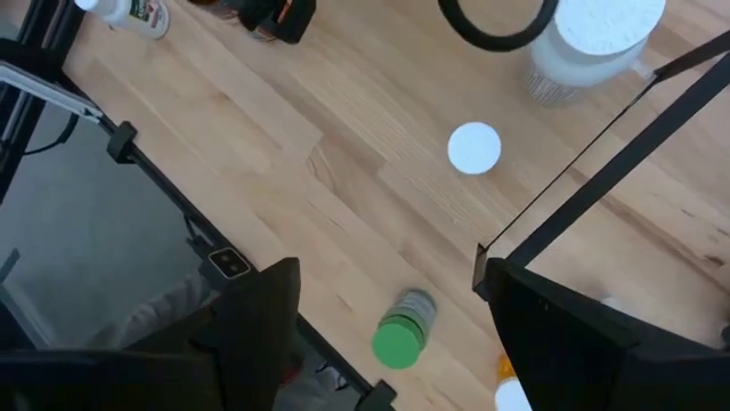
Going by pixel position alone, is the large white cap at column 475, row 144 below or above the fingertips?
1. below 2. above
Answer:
2
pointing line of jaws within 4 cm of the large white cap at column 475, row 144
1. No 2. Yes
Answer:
1
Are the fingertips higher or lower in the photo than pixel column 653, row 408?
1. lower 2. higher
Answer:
2
